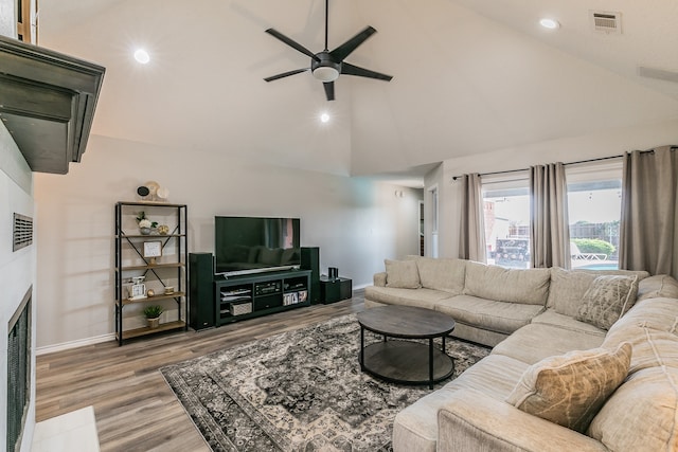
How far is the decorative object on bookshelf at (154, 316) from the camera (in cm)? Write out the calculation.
Edges: (153, 305), (153, 328)
Actual size ≈ 29.0 cm
Size in pixels = 328 − 305 = 23 px
Focal length ≈ 310 px
Distance from the camera = focal length × actual size / size in pixels = 310 × 29.0 / 23 = 390.9 cm
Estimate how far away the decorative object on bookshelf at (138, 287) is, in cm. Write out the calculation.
Edges: (137, 276), (137, 299)
Actual size ≈ 28.2 cm
Size in pixels = 299 − 276 = 23 px
Distance from the camera = focal length × actual size / size in pixels = 310 × 28.2 / 23 = 380.1 cm
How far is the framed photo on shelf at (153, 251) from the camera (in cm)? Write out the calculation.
Edges: (153, 241), (152, 264)
Actual size ≈ 28.7 cm
Size in pixels = √((153 − 152)² + (264 − 241)²) = 23 px
Distance from the camera = focal length × actual size / size in pixels = 310 × 28.7 / 23 = 386.8 cm
